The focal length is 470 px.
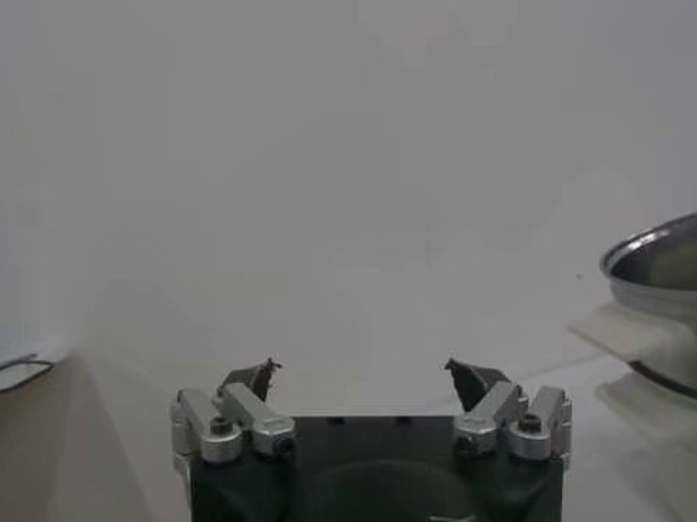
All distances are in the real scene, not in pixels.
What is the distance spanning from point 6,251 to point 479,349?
2.309 ft

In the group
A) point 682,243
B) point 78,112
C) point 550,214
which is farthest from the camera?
point 550,214

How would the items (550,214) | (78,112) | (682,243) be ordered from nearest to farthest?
(682,243) → (78,112) → (550,214)

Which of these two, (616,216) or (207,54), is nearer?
(207,54)

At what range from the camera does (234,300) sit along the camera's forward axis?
0.68 m

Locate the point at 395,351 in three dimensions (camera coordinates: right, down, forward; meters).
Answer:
(0.070, 0.136, 0.709)

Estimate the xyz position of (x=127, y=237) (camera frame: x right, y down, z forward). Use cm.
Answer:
(-31.4, -3.3, 65.1)

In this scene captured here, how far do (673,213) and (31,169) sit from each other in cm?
94.3

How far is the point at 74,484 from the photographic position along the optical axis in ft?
2.28

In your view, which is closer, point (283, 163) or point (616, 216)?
point (283, 163)

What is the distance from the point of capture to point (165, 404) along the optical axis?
68.9cm

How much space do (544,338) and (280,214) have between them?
0.45 meters

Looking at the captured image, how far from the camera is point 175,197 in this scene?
2.129ft

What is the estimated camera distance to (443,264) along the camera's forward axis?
69.6 centimetres

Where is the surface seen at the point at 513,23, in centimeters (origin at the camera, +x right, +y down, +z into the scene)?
(22.8, -33.0, 65.1)

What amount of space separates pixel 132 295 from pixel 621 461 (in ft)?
2.11

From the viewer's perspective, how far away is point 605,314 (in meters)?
0.35

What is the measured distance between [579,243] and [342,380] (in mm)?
414

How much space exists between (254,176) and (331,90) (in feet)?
0.53

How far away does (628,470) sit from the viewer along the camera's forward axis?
0.48 metres

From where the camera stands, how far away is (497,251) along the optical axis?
2.301ft

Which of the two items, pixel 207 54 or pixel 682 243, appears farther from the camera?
pixel 207 54

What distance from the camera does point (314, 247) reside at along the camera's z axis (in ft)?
2.21
